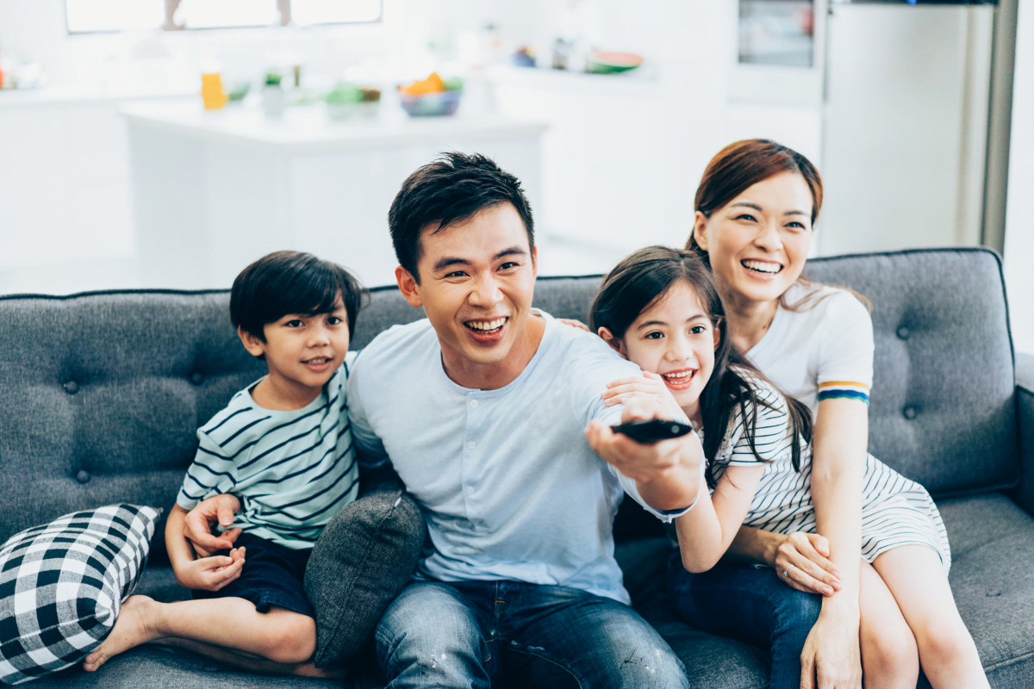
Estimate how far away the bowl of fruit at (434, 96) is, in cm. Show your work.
Edge pixels: (397, 88), (462, 86)
True span ~ 26.1 cm
Span in the image = sqrt((462 - 397)**2 + (88 - 86)**2) = 65 px
Focal length ~ 950 px
Depth = focal length * true span / span in the image = 950 * 26.1 / 65 = 381.5 cm
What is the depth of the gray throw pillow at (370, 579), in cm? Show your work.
Edge pixels: (418, 505), (314, 663)
True span ~ 28.8 cm
Span in the image = sqrt((418 - 314)**2 + (663 - 505)**2) = 189 px
Depth = focal length * true span / span in the image = 950 * 28.8 / 189 = 144.8 cm
